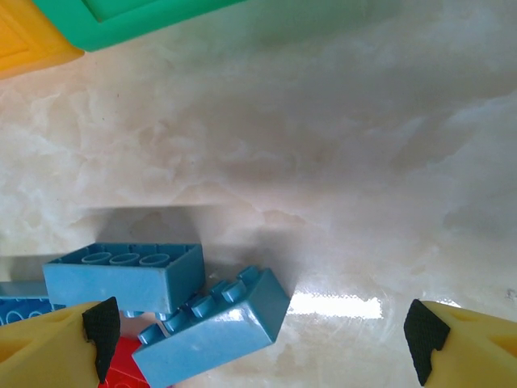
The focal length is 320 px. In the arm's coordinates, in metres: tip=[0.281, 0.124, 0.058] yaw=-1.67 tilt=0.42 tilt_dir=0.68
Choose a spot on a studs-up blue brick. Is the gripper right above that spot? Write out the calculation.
Studs-up blue brick: at (221, 326)
Going straight down, the gripper lands at: (293, 260)
Error right in the image ≈ -0.020 m
Error up in the image ≈ -0.017 m
Image right, in the arm's axes = (cos(yaw), sin(yaw)) = (cos(-1.67), sin(-1.67)) = (-0.099, -0.995)
Image up, in the arm's axes = (-sin(yaw), cos(yaw)) = (0.995, -0.099)
Move = error right × image right + error up × image up = -0.020 × (-0.099, -0.995) + (-0.017) × (0.995, -0.099) = (-0.015, 0.022) m
Target = tip + move = (0.281, 0.124) + (-0.015, 0.022) = (0.266, 0.146) m
Length of the move = √((-0.015)² + 0.022²) = 0.027 m
Lined up (within 0.02 m)? 0.027 ≥ 0.02, so no
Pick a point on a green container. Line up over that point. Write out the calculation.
Green container: at (94, 24)
Going straight down, the gripper lands at: (293, 260)
Error right in the image ≈ -0.062 m
Error up in the image ≈ 0.091 m
Image right, in the arm's axes = (cos(yaw), sin(yaw)) = (cos(-1.67), sin(-1.67)) = (-0.099, -0.995)
Image up, in the arm's axes = (-sin(yaw), cos(yaw)) = (0.995, -0.099)
Move = error right × image right + error up × image up = -0.062 × (-0.099, -0.995) + 0.091 × (0.995, -0.099) = (0.097, 0.053) m
Target = tip + move = (0.281, 0.124) + (0.097, 0.053) = (0.378, 0.177) m
Length of the move = √(0.097² + 0.053²) = 0.111 m
Lined up before moving (within 0.02 m)? 0.111 ≥ 0.02, so no
